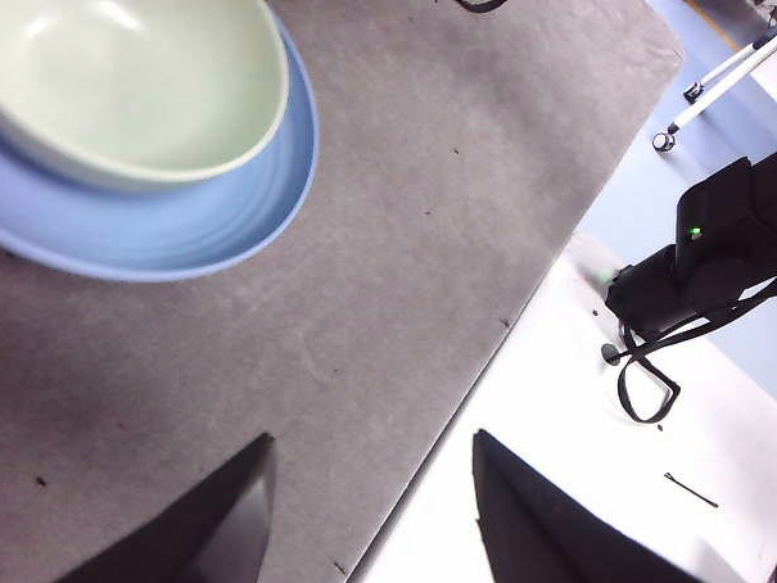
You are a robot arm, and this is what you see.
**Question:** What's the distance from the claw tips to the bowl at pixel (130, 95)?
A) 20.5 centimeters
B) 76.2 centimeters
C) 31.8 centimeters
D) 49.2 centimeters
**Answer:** C)

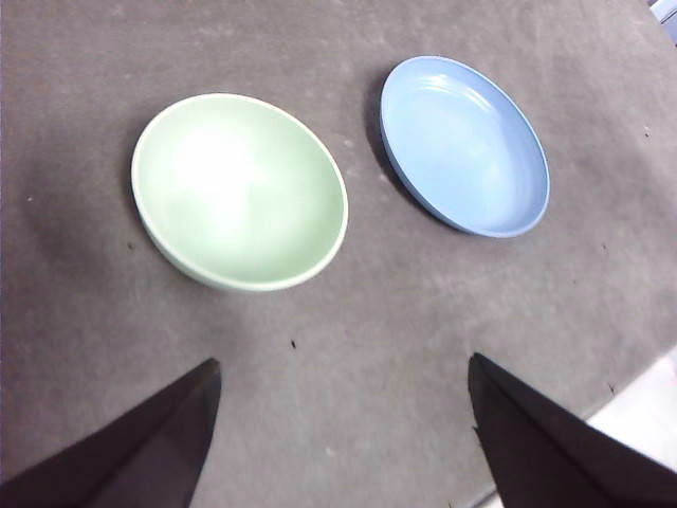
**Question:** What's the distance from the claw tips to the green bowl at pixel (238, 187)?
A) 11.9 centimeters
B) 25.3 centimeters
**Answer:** B)

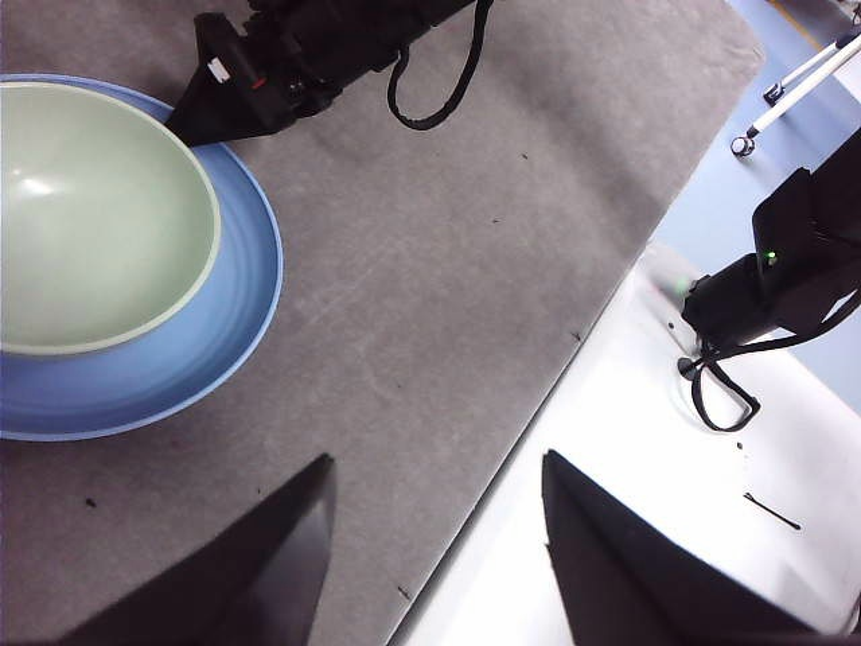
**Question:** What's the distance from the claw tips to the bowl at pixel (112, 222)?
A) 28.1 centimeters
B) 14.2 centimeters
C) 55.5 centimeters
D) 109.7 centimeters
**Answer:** A)

